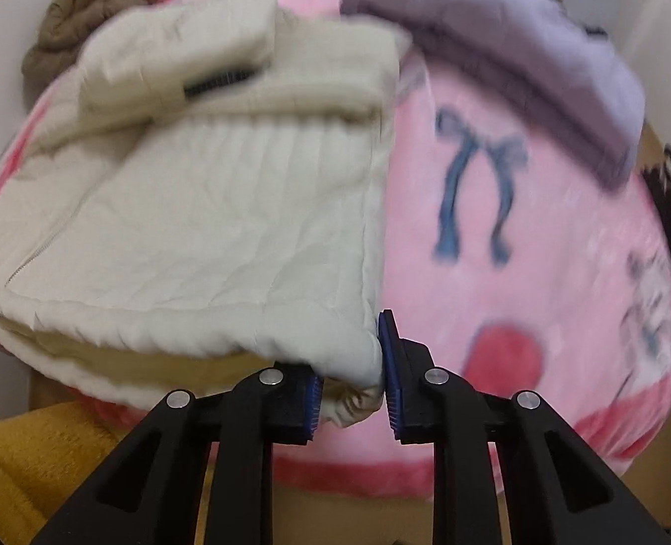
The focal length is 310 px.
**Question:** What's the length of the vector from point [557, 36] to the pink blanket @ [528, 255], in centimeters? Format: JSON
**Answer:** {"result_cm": 27.1}

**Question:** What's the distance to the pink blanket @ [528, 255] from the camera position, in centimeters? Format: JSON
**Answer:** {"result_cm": 23.8}

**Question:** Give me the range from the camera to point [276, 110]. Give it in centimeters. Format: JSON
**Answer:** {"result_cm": 25.4}

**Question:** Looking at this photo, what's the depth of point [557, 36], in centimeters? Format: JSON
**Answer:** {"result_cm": 20.1}

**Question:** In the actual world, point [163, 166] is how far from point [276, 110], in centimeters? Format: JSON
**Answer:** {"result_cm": 12.0}

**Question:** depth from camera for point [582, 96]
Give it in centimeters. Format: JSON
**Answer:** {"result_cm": 22.1}

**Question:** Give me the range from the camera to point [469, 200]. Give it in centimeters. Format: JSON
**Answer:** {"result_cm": 25.7}

